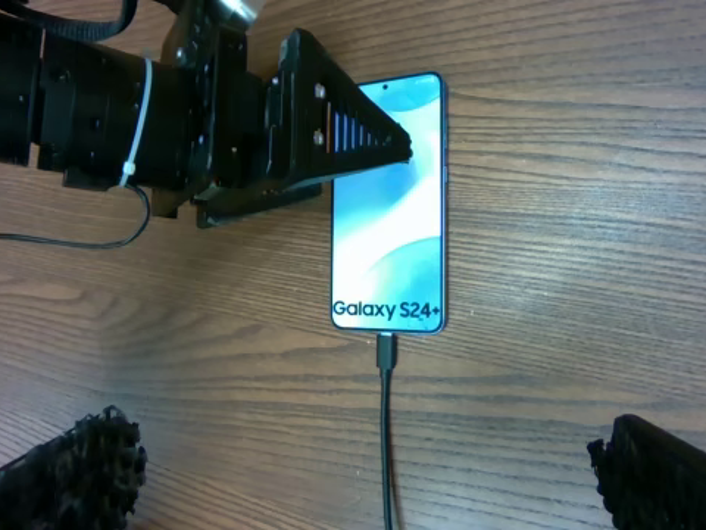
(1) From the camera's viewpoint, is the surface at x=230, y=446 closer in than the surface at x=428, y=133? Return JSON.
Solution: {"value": false}
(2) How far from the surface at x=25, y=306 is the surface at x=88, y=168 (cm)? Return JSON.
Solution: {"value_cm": 33}
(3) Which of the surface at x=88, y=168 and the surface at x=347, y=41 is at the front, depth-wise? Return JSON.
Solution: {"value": "surface at x=88, y=168"}
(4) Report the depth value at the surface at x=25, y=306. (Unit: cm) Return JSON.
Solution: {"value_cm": 45}
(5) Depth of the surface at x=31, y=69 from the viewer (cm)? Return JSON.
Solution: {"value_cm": 17}
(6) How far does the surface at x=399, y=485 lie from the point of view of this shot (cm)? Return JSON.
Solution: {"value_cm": 29}
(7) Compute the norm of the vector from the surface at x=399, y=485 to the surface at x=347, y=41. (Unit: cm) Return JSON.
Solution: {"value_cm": 29}
